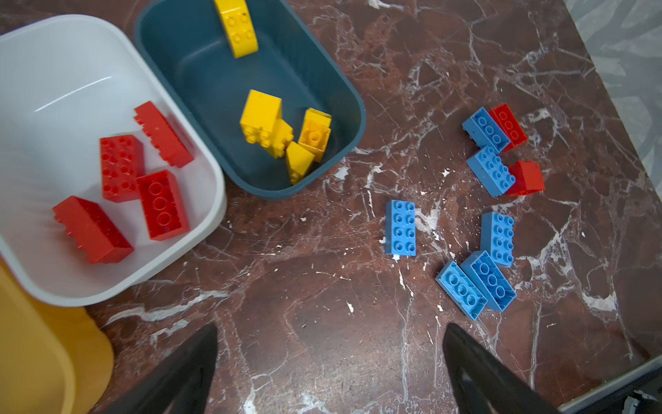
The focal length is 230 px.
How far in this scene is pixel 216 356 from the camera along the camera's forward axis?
0.096 m

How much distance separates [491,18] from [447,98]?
21.1 cm

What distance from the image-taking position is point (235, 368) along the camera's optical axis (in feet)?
0.793

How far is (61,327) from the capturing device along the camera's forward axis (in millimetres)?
180

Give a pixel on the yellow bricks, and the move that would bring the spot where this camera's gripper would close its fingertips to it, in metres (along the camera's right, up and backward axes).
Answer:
(259, 114), offset (-0.071, 0.138, -0.143)

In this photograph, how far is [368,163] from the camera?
32.1 cm

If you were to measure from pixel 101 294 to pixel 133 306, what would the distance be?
70 millimetres

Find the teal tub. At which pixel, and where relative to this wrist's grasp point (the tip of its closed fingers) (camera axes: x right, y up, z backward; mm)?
(200, 71), offset (-167, 214, -207)

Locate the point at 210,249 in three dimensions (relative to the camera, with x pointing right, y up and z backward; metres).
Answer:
(-0.135, -0.046, -0.263)

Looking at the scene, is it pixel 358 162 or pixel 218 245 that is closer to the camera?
pixel 218 245

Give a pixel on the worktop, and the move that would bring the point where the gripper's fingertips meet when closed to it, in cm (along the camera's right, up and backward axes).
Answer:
[323,304], offset (-0.7, -5.6, -17.7)

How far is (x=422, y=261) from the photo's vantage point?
0.304 m

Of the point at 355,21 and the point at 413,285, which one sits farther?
the point at 355,21

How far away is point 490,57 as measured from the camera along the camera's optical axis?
409 millimetres

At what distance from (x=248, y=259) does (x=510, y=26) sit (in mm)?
598

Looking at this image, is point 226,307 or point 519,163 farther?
point 519,163

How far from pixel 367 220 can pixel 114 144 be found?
297mm

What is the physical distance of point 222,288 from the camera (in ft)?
0.841

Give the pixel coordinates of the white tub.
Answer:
[35, 71]

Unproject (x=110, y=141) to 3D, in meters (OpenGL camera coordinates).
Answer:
(-0.233, 0.065, -0.246)

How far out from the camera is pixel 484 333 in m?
0.298
